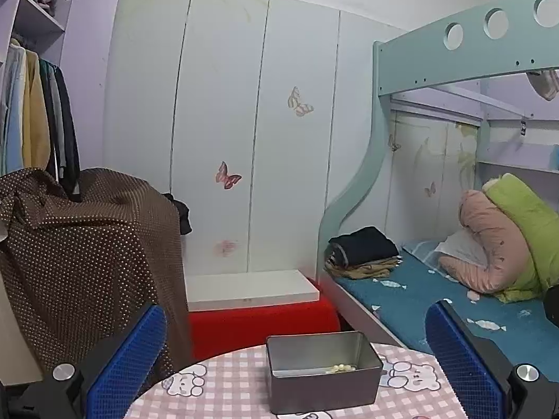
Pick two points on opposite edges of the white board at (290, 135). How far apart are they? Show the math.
Real span: about 39.3 cm
Opposite edges: (255, 133), (330, 139)
Span in pixels = sqrt((330 - 255)^2 + (139 - 133)^2) = 75 px
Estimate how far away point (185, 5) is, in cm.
131.2
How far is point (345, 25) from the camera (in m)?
1.59
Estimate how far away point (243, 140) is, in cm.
155.6
